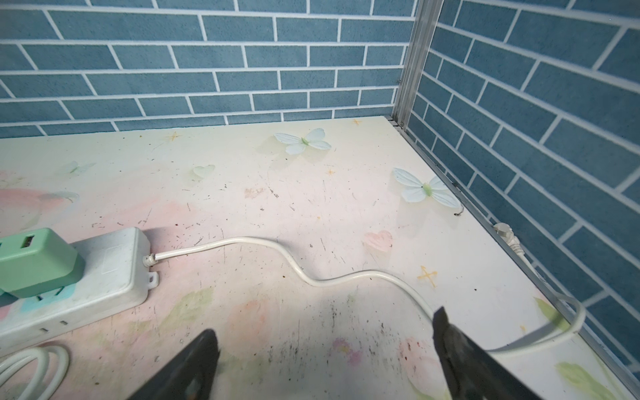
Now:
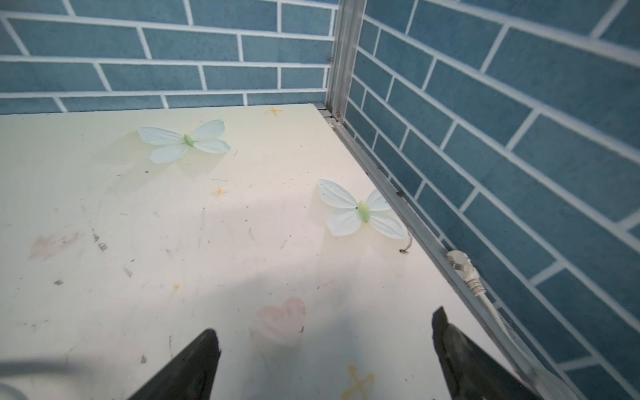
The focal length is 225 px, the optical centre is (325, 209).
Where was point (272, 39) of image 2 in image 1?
[358, 71]
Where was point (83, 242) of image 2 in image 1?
[266, 192]
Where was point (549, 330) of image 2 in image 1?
[573, 276]
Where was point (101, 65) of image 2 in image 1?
[253, 95]
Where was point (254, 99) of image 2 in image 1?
[339, 113]
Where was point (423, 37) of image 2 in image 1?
[477, 66]
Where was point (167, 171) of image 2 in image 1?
[296, 159]
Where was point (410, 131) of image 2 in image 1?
[465, 134]
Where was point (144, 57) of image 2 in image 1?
[277, 88]
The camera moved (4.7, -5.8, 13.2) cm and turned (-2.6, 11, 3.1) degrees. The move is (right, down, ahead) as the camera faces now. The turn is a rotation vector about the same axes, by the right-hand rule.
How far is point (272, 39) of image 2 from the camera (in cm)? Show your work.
Match in image 1: (358, 71)
Lens distortion: small, but non-square pixels can throw off triangulation
Depth: about 36.9 cm
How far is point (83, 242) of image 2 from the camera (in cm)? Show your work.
Match in image 1: (266, 192)
Lens distortion: small
With the camera's turn undone = (266, 192) rotated by (2.6, -11, -3.1) degrees = (215, 185)
Disparity in x = 215 - 83 = 132 px
Pixels from centre = 215 - 325 = -110 px
Depth = (focal length * move right - pixels from centre * move ahead) / disparity = (225 * 4.7 - (-110) * 13.2) / 132 = (1057.5 - (-1452)) / 132 = 2509.5 / 132 = 19.0 cm
